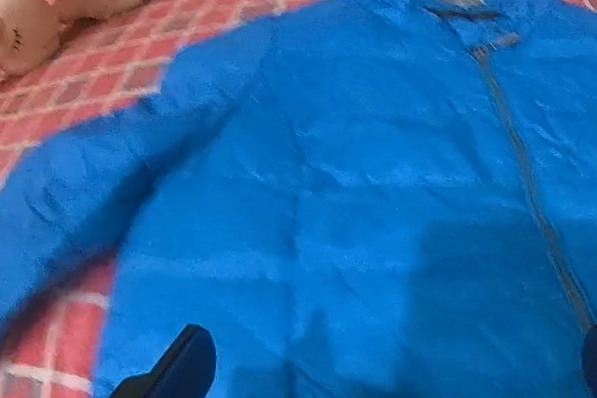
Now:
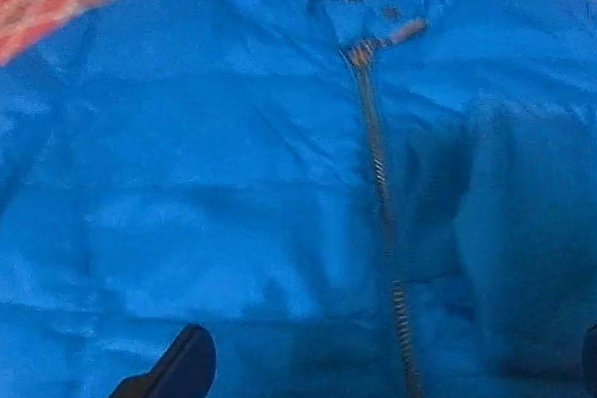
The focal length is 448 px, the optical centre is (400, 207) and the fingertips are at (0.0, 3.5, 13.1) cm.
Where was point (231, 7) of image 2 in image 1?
[383, 20]
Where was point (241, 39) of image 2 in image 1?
[396, 39]
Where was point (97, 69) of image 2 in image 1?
[288, 48]
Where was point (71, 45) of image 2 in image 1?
[261, 34]
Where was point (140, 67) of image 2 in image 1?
[323, 51]
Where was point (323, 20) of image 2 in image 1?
[450, 32]
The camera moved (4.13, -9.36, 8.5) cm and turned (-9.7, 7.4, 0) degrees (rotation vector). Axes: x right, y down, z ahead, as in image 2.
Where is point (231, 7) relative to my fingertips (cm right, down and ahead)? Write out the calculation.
In image 1: (383, 20)
Lens distortion: too large to triangulate
Depth by eye ~ 22.5 cm
Right of the camera ~ -9.7 cm
Down from the camera ~ -11.4 cm
From the fingertips = (right, down, depth) - fingertips = (-9.7, -11.4, 22.5) - (0.0, 3.5, 13.1) = (-9.7, -14.9, 9.4) cm
Between the fingers? no
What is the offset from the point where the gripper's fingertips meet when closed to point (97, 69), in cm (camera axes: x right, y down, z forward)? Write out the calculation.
In image 1: (288, 48)
Lens distortion: too large to triangulate
Depth by eye ~ 19.4 cm
Right of the camera ~ -16.5 cm
Down from the camera ~ -7.5 cm
From the fingertips = (right, down, depth) - fingertips = (-16.5, -7.5, 19.4) - (0.0, 3.5, 13.1) = (-16.5, -11.0, 6.3) cm
Between the fingers? no
